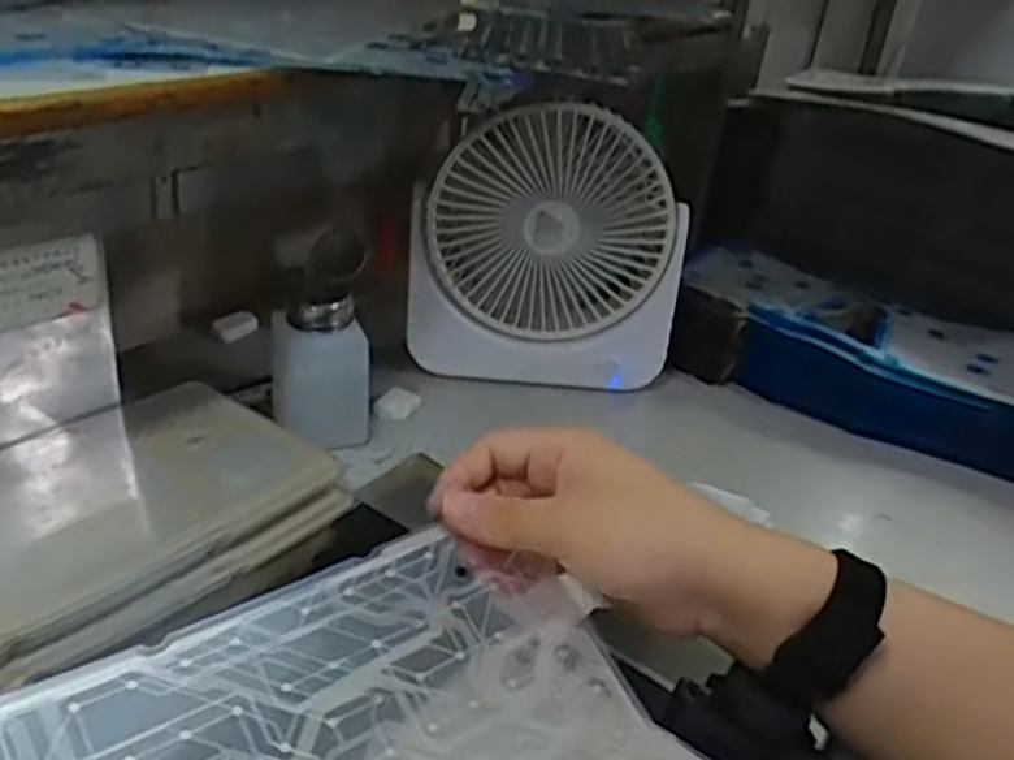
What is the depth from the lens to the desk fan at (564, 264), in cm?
63.2
